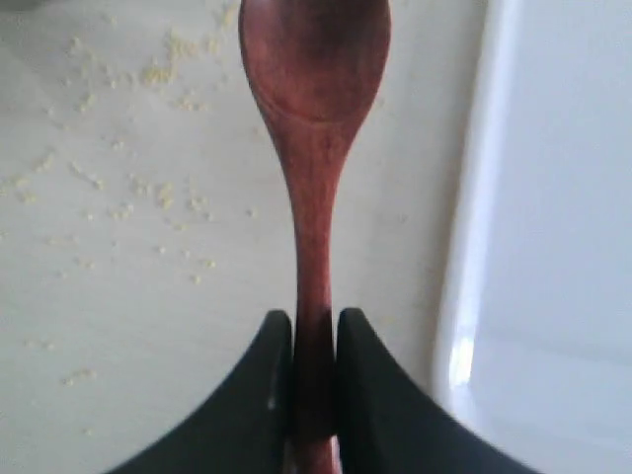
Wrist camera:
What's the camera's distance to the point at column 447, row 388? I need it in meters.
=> roughly 0.171 meters
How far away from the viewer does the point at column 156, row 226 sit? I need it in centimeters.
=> roughly 15.8 centimeters
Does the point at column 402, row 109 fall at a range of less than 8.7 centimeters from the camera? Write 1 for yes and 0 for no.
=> 0
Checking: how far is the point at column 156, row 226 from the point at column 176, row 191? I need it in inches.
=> roughly 0.5 inches
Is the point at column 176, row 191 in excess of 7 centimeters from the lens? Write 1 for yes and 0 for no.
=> 1
